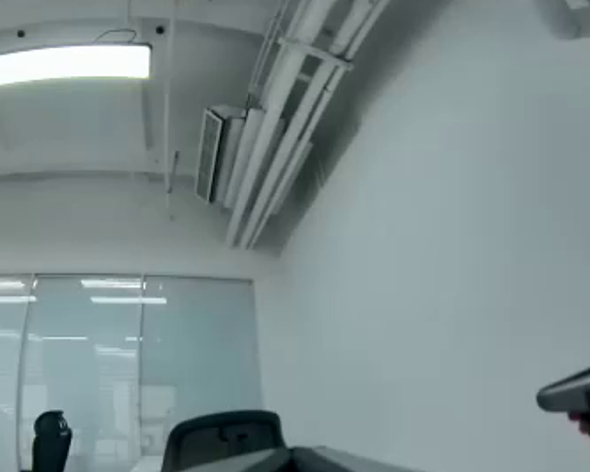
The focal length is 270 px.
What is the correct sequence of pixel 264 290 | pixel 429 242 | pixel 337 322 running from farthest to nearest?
pixel 264 290
pixel 337 322
pixel 429 242

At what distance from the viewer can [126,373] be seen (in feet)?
5.655

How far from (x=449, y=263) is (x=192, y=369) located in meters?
2.025

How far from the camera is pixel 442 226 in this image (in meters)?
1.083

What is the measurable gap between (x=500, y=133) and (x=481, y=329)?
713 millimetres

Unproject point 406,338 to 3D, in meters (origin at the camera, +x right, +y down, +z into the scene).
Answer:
(0.526, 0.447, 1.128)

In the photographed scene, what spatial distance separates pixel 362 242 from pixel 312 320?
2.541 feet

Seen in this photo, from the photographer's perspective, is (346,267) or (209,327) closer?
(346,267)

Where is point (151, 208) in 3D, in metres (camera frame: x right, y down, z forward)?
(-1.481, -0.348, 2.667)

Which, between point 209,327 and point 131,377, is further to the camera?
point 209,327

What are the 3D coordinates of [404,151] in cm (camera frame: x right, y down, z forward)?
(54.7, -44.3, 135.8)

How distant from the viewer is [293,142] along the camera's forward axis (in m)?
1.885

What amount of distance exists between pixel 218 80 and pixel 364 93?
109.6 cm

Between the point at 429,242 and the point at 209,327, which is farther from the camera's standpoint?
the point at 209,327

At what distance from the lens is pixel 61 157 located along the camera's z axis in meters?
2.119

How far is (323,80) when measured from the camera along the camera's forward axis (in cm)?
156.3

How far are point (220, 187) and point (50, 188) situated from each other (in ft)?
6.487

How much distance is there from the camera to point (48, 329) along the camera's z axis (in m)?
1.655

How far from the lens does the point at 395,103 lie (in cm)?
146.2

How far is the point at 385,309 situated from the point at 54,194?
3305 mm

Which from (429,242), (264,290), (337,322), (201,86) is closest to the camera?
(429,242)

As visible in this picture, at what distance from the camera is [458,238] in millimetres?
996

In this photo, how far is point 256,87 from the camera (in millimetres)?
1872
